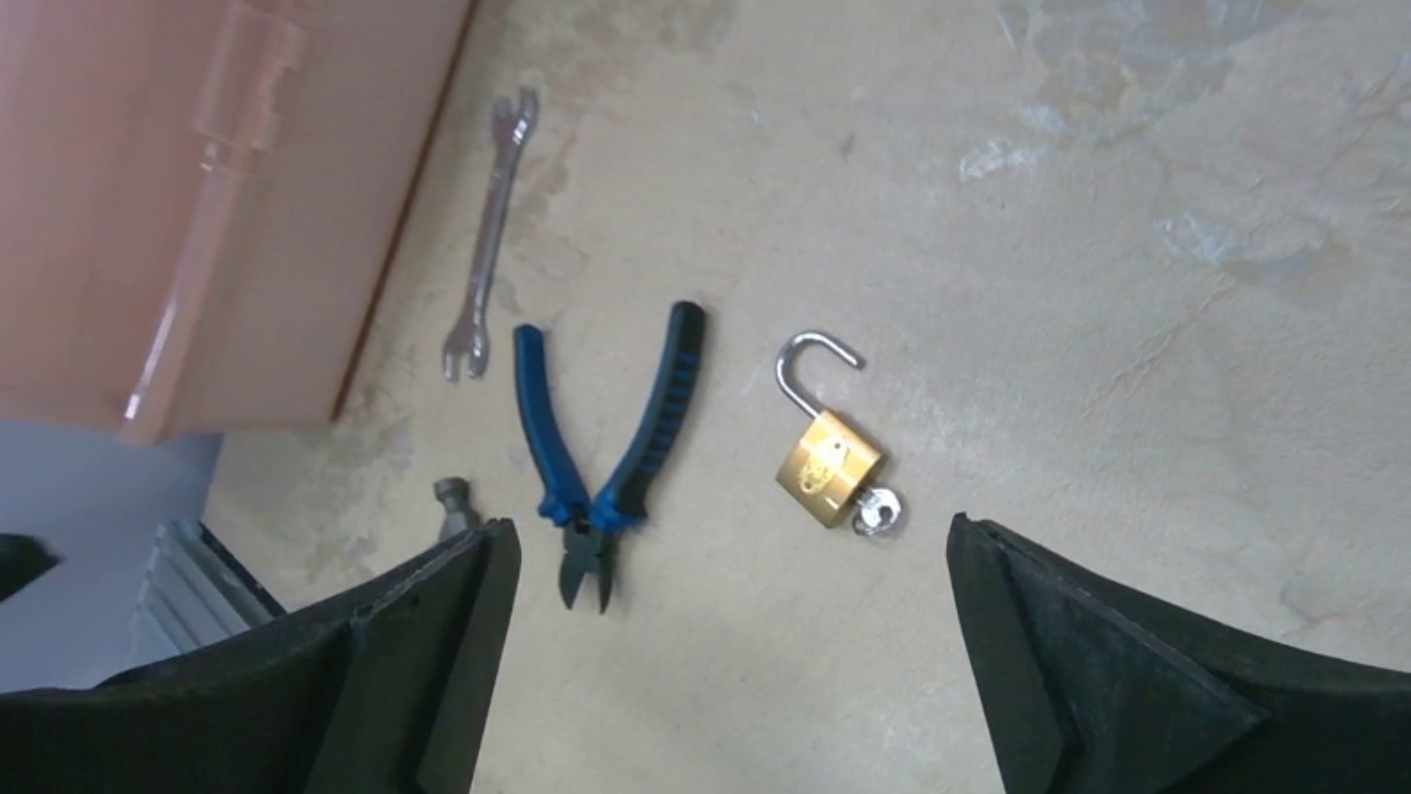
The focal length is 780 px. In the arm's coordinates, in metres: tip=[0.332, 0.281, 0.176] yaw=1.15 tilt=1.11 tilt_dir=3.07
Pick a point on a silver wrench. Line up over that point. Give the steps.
Silver wrench: at (467, 342)
Where the gripper would land: (987, 523)
Offset right in the image ~ -0.292 m
Offset up in the image ~ 0.104 m
Image right, in the arm's axes = (cos(yaw), sin(yaw)) = (cos(1.15), sin(1.15)) = (0.408, 0.913)
Image up, in the arm's axes = (-sin(yaw), cos(yaw)) = (-0.913, 0.408)
Move = offset right * image right + offset up * image up = -0.292 * (0.408, 0.913) + 0.104 * (-0.913, 0.408) = (-0.214, -0.224) m
Target = tip + move = (0.332, 0.281) + (-0.214, -0.224) = (0.118, 0.057) m
Length of the move = sqrt((-0.214)**2 + (-0.224)**2) = 0.310 m
Lined up before the move (within 0.02 m)? 0.310 >= 0.02, so no
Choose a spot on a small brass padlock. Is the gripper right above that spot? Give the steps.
Small brass padlock: at (828, 469)
Where the gripper would land: (987, 523)
Offset right in the image ~ -0.057 m
Offset up in the image ~ 0.022 m
Image right, in the arm's axes = (cos(yaw), sin(yaw)) = (cos(1.15), sin(1.15)) = (0.408, 0.913)
Image up, in the arm's axes = (-sin(yaw), cos(yaw)) = (-0.913, 0.408)
Move = offset right * image right + offset up * image up = -0.057 * (0.408, 0.913) + 0.022 * (-0.913, 0.408) = (-0.043, -0.043) m
Target = tip + move = (0.332, 0.281) + (-0.043, -0.043) = (0.289, 0.238) m
Length of the move = sqrt((-0.043)**2 + (-0.043)**2) = 0.061 m
Lined up (within 0.02 m)? 0.061 >= 0.02, so no
